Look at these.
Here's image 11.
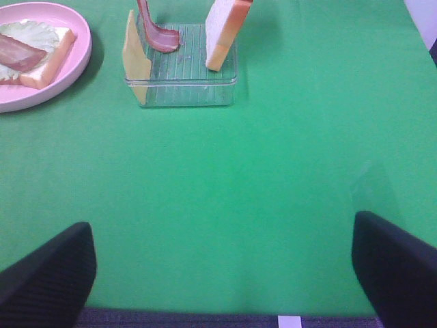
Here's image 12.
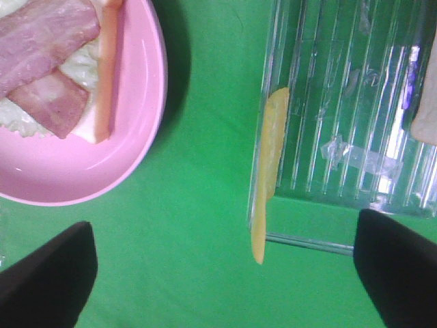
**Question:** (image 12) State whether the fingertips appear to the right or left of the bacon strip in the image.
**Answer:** right

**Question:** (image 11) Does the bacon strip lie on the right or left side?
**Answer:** left

